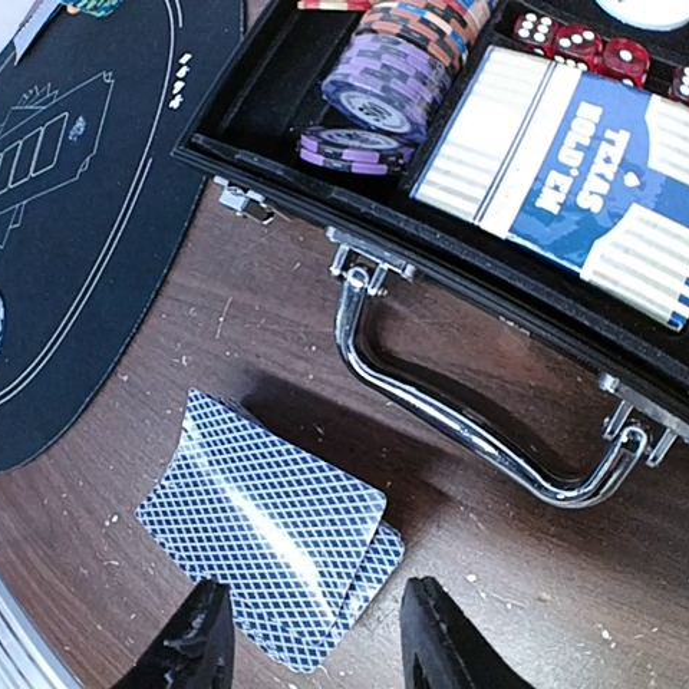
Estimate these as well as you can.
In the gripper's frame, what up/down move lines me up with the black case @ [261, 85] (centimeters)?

Move the gripper 11.2cm up.

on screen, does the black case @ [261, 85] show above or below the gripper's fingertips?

The black case @ [261, 85] appears above the gripper's fingertips in the picture.

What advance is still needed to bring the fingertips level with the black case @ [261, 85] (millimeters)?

154mm.

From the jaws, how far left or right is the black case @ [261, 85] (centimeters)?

Around 2.2cm left.

